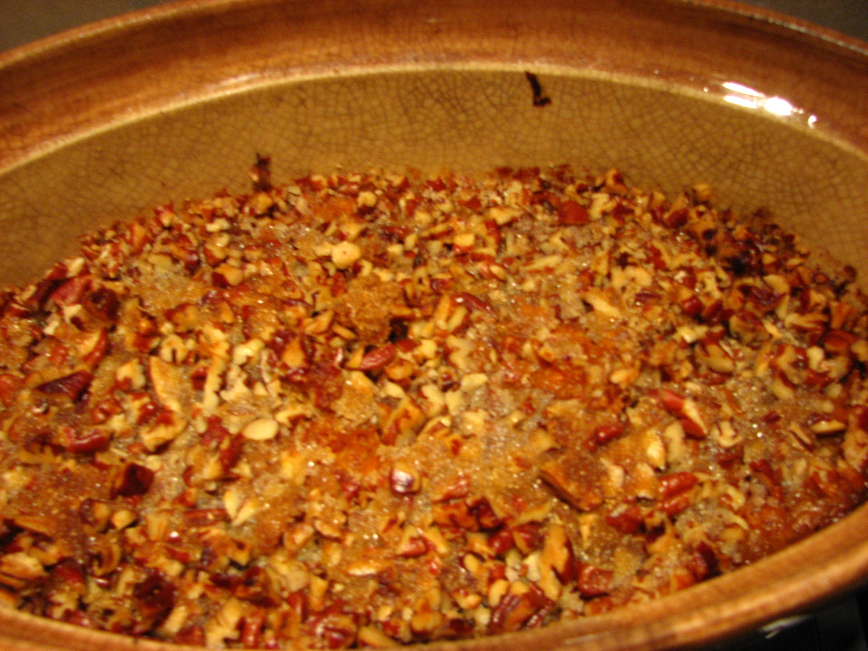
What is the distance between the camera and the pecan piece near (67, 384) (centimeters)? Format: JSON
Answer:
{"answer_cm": 25}
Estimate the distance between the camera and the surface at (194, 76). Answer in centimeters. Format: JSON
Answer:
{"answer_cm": 28}
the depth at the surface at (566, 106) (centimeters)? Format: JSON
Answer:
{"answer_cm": 28}
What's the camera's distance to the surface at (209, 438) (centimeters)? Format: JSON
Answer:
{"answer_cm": 25}
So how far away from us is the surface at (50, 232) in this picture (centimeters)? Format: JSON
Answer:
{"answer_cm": 28}
